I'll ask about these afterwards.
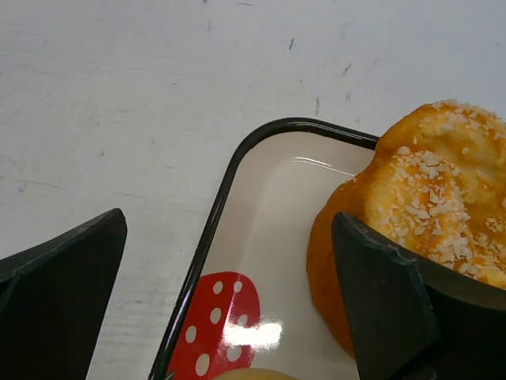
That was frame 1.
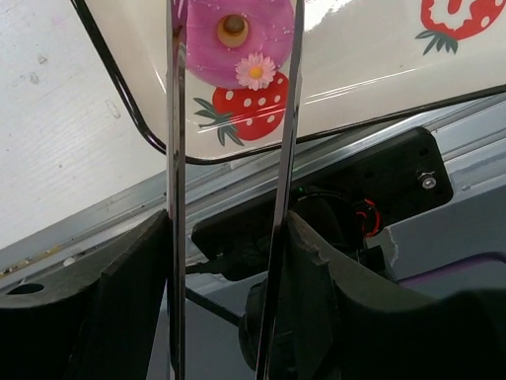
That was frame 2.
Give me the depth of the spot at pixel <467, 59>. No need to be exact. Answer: ~23 cm
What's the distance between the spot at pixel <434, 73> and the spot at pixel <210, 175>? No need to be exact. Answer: ~17 cm
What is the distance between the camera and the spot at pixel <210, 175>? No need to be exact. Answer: ~30 cm
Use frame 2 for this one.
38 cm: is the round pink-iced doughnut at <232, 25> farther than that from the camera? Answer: No
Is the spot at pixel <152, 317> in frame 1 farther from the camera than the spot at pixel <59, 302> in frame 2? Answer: Yes
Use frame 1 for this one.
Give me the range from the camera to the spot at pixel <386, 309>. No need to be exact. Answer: ~10 cm
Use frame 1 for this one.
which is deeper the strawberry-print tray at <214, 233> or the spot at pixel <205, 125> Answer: The spot at pixel <205, 125>
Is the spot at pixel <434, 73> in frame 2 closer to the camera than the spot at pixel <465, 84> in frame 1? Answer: Yes
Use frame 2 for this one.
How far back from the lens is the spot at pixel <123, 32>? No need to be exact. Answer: ~22 cm
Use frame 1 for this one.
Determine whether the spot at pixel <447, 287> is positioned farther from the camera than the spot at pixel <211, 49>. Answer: No
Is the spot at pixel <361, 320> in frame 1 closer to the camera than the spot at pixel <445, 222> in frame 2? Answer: Yes
